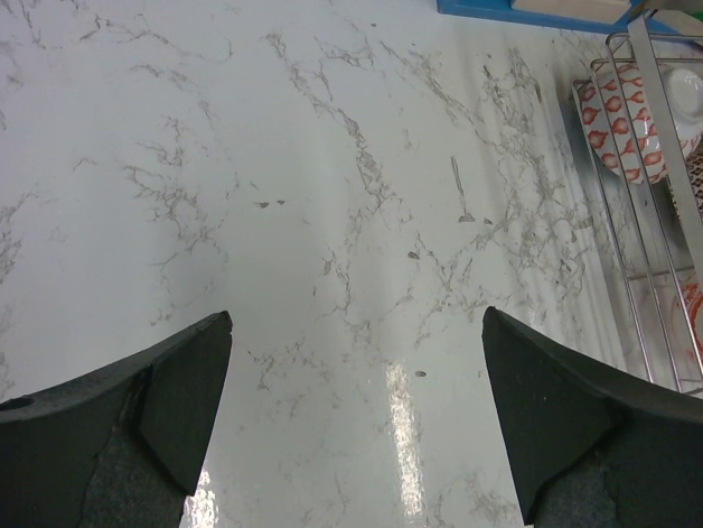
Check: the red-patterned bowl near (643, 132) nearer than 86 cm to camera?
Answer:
Yep
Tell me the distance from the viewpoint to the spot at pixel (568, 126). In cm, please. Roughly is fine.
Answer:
The depth is 43 cm.
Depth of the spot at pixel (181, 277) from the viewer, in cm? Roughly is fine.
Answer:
31 cm.
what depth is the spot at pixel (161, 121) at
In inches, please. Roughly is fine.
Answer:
The camera is 13 in from the spot at pixel (161, 121).
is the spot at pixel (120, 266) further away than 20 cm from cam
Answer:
Yep
